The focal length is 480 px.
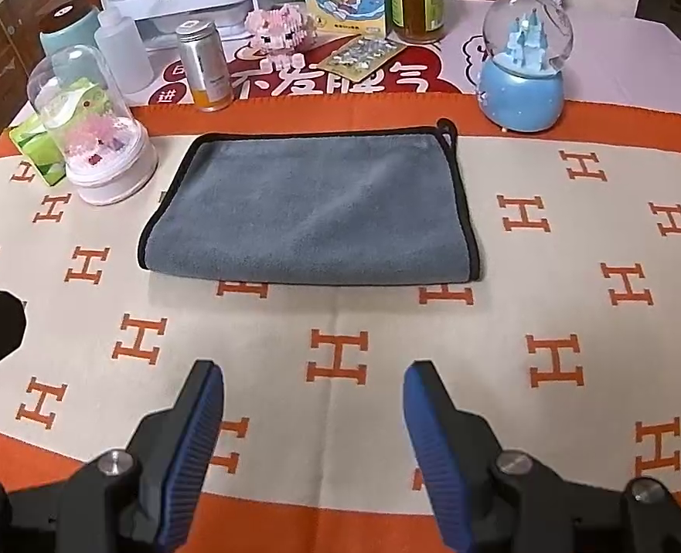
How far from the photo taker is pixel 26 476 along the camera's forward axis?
0.32m

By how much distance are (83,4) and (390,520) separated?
0.75m

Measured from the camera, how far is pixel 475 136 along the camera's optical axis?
492 millimetres

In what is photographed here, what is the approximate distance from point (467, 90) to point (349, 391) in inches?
15.69

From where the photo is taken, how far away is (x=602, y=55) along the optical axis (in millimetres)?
579

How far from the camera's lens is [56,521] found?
63 millimetres

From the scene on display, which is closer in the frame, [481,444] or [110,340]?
[481,444]

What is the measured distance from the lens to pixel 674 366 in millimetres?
330

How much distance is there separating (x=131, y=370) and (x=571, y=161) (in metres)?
0.49

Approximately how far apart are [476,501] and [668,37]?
90.9 cm

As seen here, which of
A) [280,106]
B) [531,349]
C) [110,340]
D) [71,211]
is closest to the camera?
[531,349]

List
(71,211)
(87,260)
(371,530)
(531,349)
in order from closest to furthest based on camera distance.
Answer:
(371,530), (531,349), (87,260), (71,211)

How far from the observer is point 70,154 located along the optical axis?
0.44 metres

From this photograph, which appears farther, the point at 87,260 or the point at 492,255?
the point at 87,260

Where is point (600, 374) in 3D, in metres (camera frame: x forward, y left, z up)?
(0.337, -0.211, -0.081)

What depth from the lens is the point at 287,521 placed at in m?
0.30

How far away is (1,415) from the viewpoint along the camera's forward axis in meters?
0.35

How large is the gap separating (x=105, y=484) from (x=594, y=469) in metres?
0.34

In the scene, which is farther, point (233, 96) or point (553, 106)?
point (233, 96)

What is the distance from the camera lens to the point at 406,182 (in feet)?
1.45

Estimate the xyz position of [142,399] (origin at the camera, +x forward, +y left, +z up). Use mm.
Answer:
(357, 161, -104)

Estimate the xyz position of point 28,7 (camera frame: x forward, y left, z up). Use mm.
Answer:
(885, 810, 695)

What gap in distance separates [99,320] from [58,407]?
9.2cm
